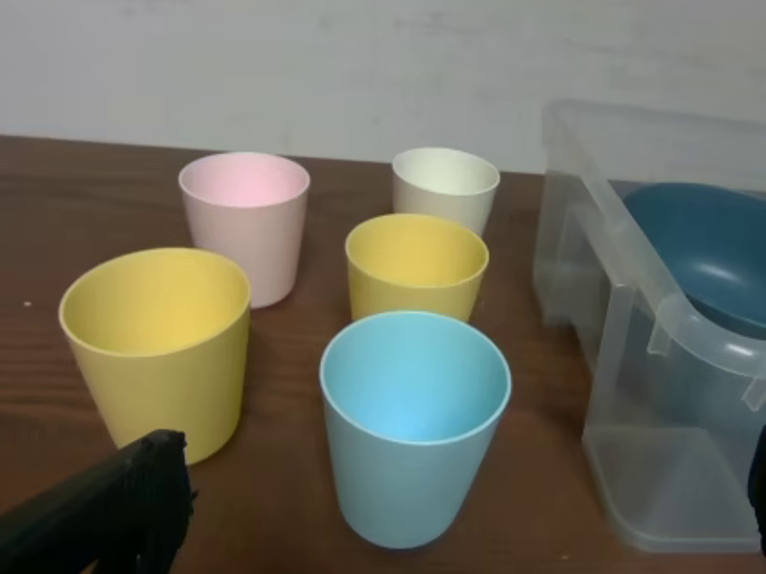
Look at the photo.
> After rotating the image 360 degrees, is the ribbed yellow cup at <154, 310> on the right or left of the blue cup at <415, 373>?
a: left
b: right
a: left
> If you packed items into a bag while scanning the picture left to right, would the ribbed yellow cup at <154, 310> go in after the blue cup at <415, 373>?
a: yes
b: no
b: no
